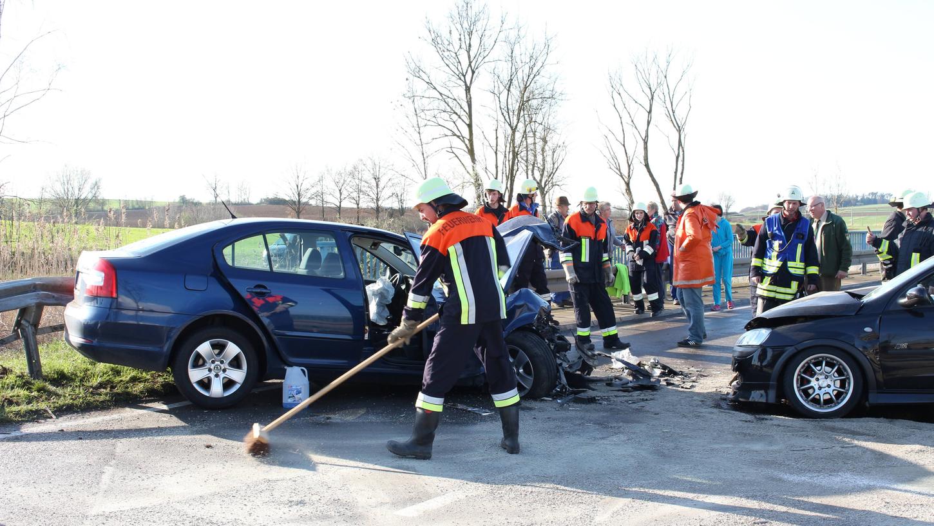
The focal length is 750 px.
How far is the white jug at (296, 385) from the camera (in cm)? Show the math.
Edges: (291, 366), (291, 408)
Real size ≈ 33.9 cm
Size in the image = 408 − 366 = 42 px
Depth = focal length × real size ÷ size in the image = 750 × 33.9 ÷ 42 = 605.4 cm
